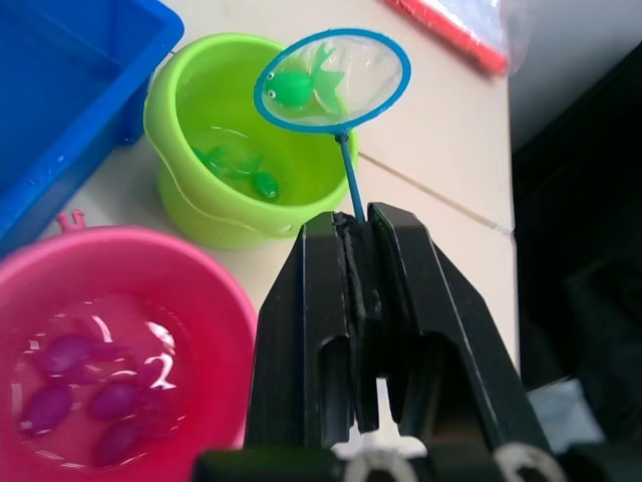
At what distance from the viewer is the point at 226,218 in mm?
186

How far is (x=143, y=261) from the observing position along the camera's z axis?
176 millimetres

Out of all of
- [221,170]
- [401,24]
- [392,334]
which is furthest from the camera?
[401,24]

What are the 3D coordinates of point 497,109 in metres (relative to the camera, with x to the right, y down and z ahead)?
(0.216, -0.156, 0.478)

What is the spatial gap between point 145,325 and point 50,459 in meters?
0.066

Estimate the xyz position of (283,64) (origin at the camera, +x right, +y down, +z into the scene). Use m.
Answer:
(-0.019, -0.086, 0.194)

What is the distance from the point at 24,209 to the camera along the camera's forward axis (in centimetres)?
13.8

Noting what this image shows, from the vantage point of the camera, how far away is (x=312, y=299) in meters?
0.061

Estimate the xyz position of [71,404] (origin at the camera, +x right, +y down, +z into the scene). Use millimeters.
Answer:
(-113, 76, 176)

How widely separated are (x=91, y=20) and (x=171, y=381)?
0.206 metres

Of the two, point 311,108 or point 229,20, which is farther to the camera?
point 229,20

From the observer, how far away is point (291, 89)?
18.5 cm

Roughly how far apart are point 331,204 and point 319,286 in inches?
5.43

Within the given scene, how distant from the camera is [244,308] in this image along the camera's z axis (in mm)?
170

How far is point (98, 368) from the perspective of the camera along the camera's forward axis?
0.186 m

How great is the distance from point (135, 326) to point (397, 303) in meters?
0.175

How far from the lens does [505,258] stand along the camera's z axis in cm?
37.4

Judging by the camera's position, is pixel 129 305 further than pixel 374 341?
Yes

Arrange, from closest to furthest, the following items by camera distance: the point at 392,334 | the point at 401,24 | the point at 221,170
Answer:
1. the point at 392,334
2. the point at 221,170
3. the point at 401,24

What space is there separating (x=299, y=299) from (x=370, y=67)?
14.3 centimetres

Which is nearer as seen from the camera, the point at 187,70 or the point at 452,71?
the point at 187,70

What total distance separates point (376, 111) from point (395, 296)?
0.132m

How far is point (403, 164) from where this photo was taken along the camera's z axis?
35.1 cm
